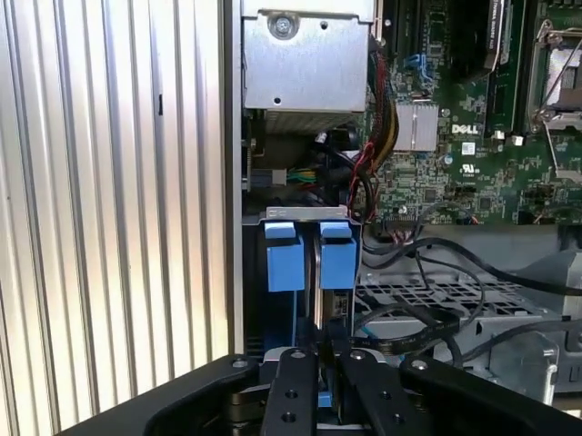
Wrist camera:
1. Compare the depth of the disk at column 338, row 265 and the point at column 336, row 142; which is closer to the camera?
disk at column 338, row 265
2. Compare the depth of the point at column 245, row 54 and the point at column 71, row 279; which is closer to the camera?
point at column 245, row 54
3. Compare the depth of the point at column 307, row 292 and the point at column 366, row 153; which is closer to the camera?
point at column 307, row 292
